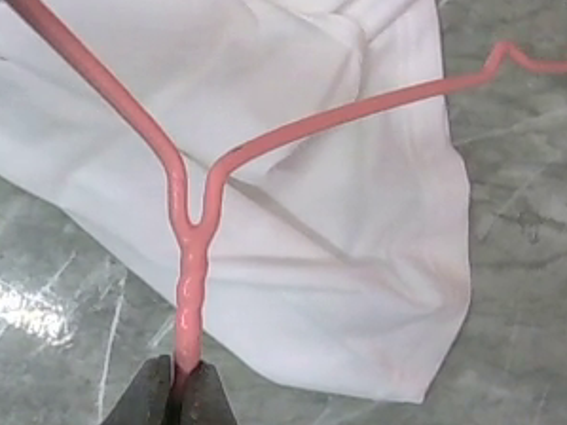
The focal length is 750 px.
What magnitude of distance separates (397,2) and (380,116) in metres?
0.04

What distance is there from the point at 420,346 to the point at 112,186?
13.6 cm

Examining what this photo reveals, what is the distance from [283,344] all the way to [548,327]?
0.11m

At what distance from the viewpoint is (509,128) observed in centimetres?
31.4

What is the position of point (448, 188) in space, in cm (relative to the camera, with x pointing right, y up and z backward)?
(6.2, 0.8, -29.5)

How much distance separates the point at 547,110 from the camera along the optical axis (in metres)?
0.32

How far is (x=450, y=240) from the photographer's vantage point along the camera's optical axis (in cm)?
30.2

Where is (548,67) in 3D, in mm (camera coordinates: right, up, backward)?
(104, 57, -314)

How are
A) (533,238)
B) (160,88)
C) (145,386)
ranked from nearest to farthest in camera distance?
(145,386)
(160,88)
(533,238)

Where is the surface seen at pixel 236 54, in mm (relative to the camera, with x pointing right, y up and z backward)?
(-18, 56, -274)

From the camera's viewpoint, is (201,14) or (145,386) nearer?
(145,386)

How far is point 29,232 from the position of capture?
0.30 meters

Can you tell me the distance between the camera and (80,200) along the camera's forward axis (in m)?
0.28

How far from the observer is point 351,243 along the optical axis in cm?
30.2

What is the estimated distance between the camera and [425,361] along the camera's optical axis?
304mm

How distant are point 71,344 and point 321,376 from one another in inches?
4.11

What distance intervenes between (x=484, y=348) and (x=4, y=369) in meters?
0.20

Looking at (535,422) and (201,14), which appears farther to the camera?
(535,422)

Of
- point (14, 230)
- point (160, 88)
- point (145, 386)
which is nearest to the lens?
point (145, 386)

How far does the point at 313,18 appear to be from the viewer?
28.3 cm

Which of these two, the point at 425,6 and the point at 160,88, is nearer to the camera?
the point at 160,88

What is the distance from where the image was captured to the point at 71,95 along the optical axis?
0.27m

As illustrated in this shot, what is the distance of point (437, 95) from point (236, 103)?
85 mm
